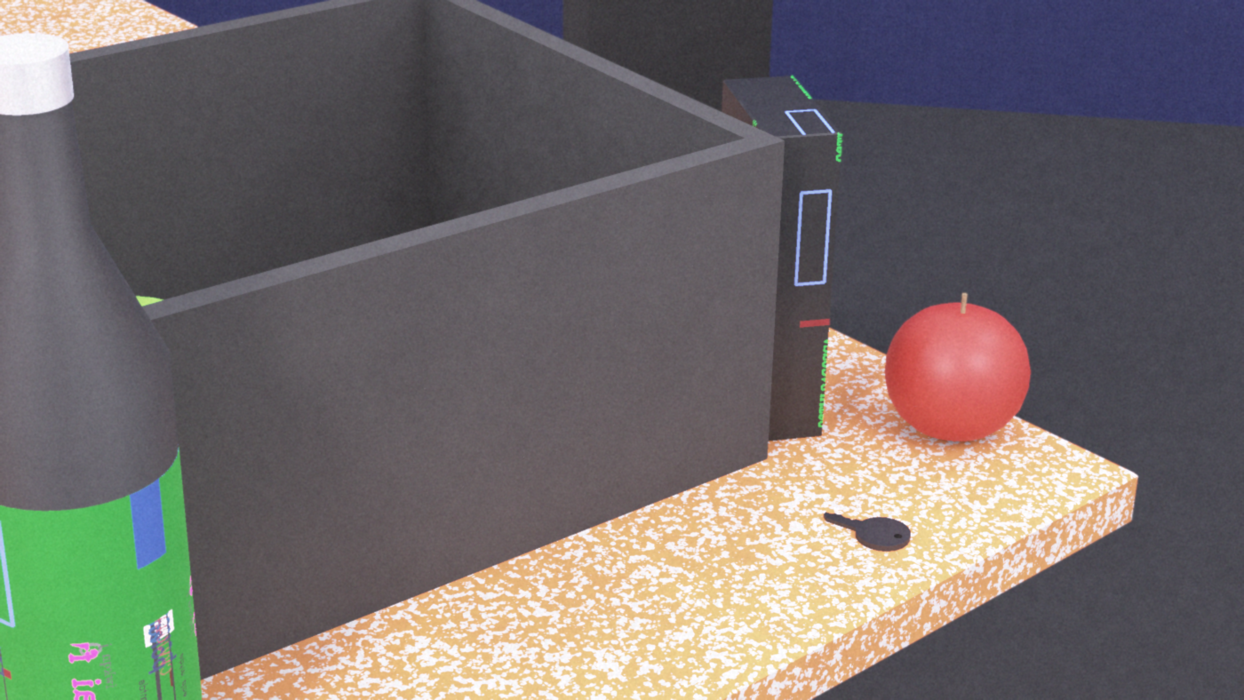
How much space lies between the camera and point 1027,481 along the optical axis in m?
1.036

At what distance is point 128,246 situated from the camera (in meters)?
1.114

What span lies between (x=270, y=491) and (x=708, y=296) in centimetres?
23.3

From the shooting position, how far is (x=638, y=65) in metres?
2.465

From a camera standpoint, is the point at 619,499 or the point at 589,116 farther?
the point at 589,116

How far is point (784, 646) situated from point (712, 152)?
22.6 cm

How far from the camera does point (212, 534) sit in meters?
0.856

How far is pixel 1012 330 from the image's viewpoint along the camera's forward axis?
1.052 meters

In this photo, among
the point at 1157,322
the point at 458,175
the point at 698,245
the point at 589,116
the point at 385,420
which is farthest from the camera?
the point at 1157,322

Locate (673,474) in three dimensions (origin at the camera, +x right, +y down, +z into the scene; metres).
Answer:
(0.025, 0.060, 1.013)

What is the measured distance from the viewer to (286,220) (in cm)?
117.0

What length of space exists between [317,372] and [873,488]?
1.001 feet

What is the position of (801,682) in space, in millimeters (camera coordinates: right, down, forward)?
(77, 144, 912)

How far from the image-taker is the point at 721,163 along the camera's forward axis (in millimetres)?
954

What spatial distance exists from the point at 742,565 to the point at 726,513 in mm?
45

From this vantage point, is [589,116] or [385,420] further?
[589,116]

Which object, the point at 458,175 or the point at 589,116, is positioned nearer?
the point at 589,116

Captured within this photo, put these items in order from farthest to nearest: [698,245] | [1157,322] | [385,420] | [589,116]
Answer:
1. [1157,322]
2. [589,116]
3. [698,245]
4. [385,420]

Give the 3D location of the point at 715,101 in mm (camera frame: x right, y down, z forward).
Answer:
(115, -304, 2576)

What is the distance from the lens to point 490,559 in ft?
3.145

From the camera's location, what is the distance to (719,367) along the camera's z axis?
3.295 ft

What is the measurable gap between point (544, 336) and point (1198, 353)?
6.764 feet

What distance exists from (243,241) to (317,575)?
0.312m
